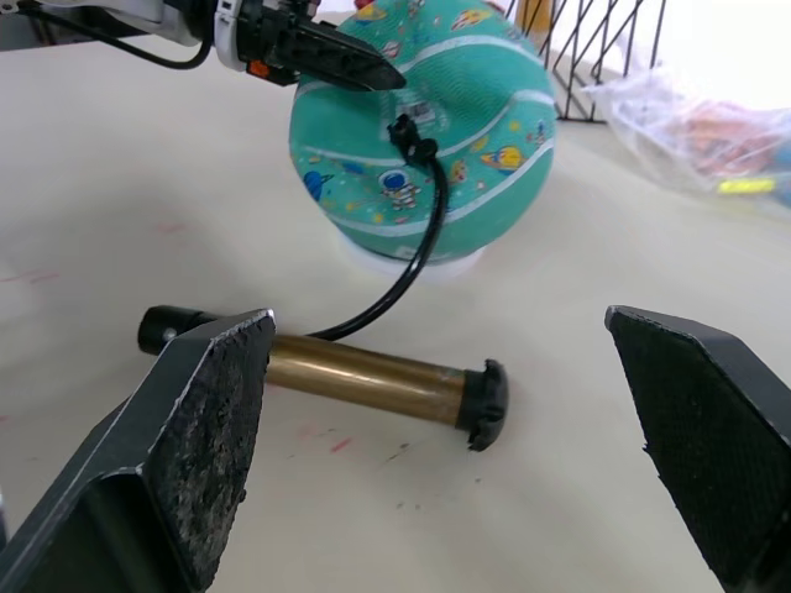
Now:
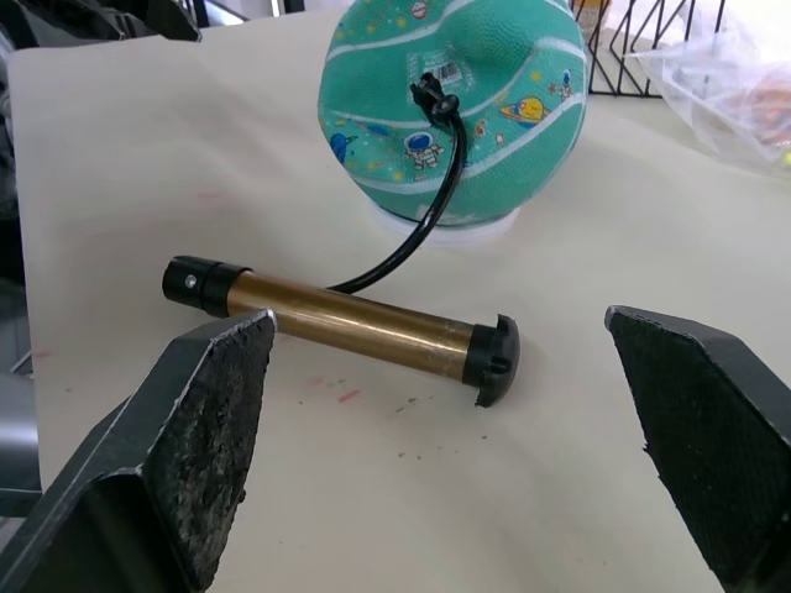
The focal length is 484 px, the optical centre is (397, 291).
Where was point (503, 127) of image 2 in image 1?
[484, 174]
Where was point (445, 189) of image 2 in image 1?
[430, 235]
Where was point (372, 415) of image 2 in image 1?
[369, 466]
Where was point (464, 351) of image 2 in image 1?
[458, 398]
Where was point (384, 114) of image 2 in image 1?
[359, 152]
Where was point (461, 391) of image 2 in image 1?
[453, 435]
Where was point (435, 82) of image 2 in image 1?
[412, 124]
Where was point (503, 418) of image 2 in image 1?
[496, 460]
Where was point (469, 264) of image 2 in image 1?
[445, 300]
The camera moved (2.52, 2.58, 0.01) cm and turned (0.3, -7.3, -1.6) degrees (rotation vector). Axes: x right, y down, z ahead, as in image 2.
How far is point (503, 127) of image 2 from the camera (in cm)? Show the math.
In image 1: (484, 174)
Lens distortion: small
Corrected for the turn = (484, 174) rotated by (-0.3, 7.3, 1.6) degrees = (553, 176)
Disparity in x = 553 − 503 = 50 px
Pixels from centre = 553 − 397 = 156 px
Depth = (focal length × move right − pixels from centre × move ahead) / disparity = (484 × 2.52 − 156 × 0.01) / 50 = (1219.68 − 1.56) / 50 = 1218.12 / 50 = 24.4 cm
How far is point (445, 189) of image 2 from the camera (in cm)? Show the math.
In image 1: (430, 235)
Lens distortion: small
Corrected for the turn = (430, 235) rotated by (-0.3, 7.3, 1.6) degrees = (494, 238)
Disparity in x = 494 − 445 = 49 px
Pixels from centre = 494 − 397 = 97 px
Depth = (focal length × move right − pixels from centre × move ahead) / disparity = (484 × 2.52 − 97 × 0.01) / 49 = (1219.68 − 0.97) / 49 = 1218.71 / 49 = 24.9 cm
